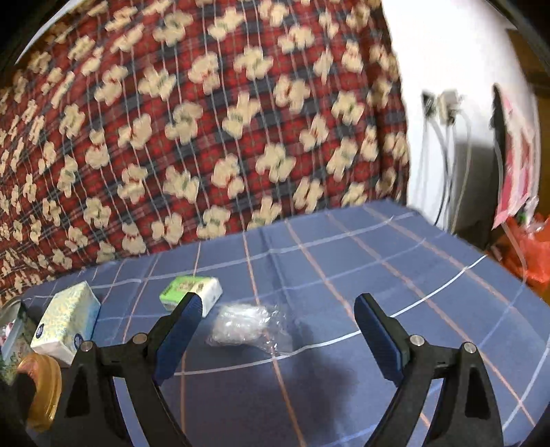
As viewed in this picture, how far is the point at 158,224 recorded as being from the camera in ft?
1.253

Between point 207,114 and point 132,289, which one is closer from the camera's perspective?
point 132,289

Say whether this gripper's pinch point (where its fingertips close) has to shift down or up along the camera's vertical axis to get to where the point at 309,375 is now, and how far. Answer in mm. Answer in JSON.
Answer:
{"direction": "down", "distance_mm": 80}

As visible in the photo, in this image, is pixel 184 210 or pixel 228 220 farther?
pixel 228 220

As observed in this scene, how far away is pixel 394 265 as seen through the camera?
0.849 feet

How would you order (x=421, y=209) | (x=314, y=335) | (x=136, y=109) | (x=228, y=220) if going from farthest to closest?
(x=421, y=209)
(x=228, y=220)
(x=136, y=109)
(x=314, y=335)

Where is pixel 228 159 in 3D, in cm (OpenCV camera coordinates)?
(-9.1, -14.5, 37.0)

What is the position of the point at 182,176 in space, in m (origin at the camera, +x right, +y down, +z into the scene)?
(-0.179, -0.113, 0.357)

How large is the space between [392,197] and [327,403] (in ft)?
1.549

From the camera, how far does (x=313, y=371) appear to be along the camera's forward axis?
0.498ft

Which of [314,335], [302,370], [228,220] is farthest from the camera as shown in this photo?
[228,220]

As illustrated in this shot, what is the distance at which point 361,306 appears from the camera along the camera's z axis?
0.100 meters

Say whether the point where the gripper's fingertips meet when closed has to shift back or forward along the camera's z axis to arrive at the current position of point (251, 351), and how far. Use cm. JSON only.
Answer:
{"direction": "forward", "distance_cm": 5.0}

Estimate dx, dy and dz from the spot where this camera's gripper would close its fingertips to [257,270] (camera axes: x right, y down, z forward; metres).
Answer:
(-0.030, 0.011, 0.173)

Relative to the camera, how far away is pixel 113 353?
5.6 centimetres

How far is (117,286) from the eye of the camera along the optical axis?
0.293m

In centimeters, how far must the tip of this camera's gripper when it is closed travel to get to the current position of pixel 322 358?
8.8

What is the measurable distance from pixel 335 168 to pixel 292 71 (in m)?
0.224

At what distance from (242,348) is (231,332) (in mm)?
20

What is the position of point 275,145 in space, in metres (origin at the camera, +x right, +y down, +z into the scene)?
(-0.004, -0.174, 0.376)

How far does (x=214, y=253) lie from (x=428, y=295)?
0.338 m

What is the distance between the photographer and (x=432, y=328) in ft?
0.512

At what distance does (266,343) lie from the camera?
0.187 metres

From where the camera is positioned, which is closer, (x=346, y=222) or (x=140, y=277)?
(x=140, y=277)

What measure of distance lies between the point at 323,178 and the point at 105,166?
0.448 metres

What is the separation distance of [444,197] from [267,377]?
72.2cm

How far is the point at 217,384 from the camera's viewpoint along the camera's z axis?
0.148 meters
